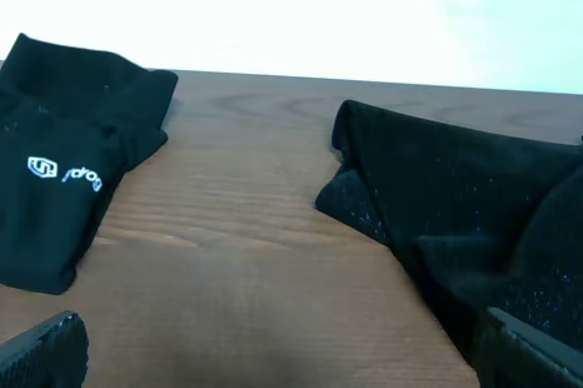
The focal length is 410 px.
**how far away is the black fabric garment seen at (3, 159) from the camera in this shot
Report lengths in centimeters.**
32.6 centimeters

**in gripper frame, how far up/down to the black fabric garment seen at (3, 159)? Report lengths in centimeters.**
down by 5.1 centimeters

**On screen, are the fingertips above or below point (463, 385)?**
above

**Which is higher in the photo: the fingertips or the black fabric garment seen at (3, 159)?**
the black fabric garment seen at (3, 159)

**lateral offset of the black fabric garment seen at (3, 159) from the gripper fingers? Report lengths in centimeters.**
left by 21.8 centimeters

